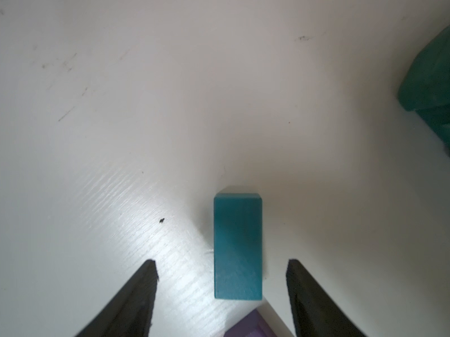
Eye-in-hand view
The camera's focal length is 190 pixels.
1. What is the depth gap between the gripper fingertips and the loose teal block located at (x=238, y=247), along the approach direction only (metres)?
0.016 m
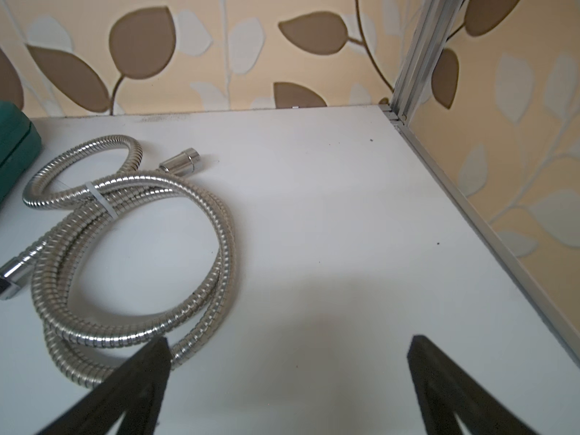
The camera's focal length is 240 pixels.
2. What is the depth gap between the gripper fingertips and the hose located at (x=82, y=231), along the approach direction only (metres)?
0.124 m
